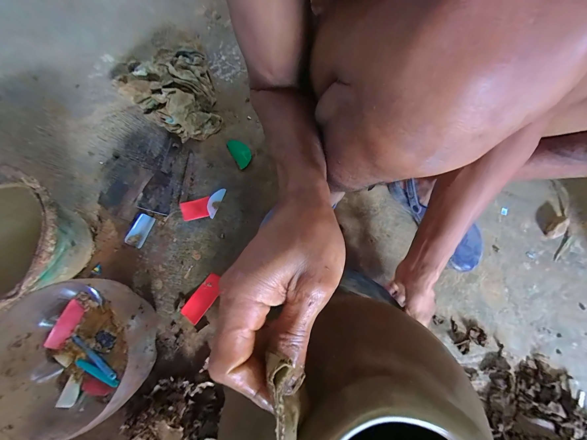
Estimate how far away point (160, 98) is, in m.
0.589
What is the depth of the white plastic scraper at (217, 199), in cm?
62.0
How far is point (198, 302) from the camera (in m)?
0.554
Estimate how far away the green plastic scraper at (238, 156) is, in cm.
65.5
